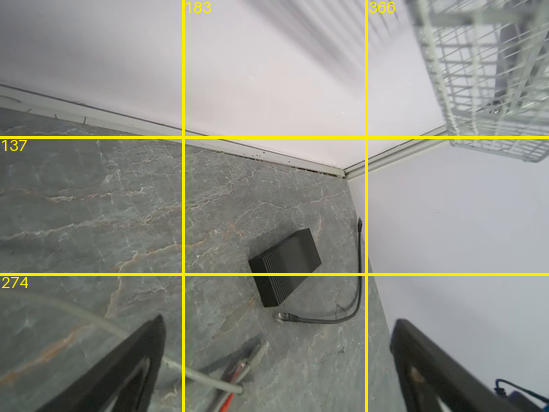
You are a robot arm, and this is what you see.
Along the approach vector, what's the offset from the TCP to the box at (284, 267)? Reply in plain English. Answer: Moving straight along its axis, the tool tip reaches the level of the box at (284, 267) after 20.7 centimeters.
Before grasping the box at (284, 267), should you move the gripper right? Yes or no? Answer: Yes.
